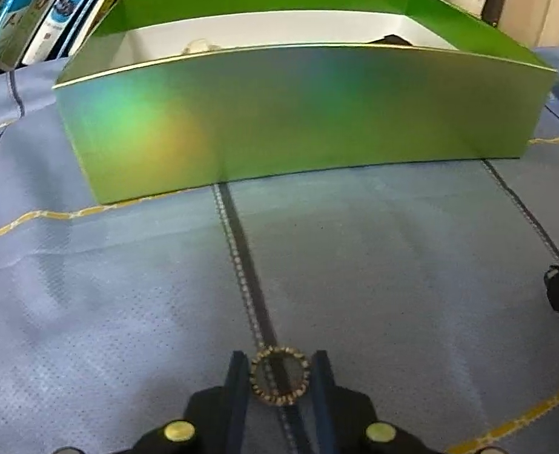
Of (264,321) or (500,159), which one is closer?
(264,321)

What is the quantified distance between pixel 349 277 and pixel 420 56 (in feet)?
0.36

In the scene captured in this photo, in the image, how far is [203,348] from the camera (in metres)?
0.13

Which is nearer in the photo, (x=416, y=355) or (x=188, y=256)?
(x=416, y=355)

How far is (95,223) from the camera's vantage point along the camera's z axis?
0.18 metres

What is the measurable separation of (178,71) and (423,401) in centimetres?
16.2

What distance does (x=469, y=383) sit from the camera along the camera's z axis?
12.3 cm

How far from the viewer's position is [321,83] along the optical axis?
16.1cm

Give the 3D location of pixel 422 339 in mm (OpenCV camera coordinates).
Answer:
(58, 44, 137)

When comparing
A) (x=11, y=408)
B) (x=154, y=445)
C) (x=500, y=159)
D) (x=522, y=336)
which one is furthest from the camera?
(x=500, y=159)

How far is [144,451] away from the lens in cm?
6.5

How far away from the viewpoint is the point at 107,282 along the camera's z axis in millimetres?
151

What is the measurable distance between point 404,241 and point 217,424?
4.91 inches

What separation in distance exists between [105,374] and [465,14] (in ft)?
1.11

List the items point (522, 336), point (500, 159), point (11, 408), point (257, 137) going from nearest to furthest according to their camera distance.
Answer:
point (11, 408)
point (522, 336)
point (257, 137)
point (500, 159)

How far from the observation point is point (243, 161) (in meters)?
0.19

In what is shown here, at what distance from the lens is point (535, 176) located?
0.21 metres

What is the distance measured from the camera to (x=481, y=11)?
0.35m

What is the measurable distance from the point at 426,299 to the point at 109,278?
0.14 m

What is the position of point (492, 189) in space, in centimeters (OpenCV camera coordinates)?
(12.9, -2.6, 20.0)

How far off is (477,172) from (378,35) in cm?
20.5

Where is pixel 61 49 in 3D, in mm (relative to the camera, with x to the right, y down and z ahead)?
(-210, -180, 289)
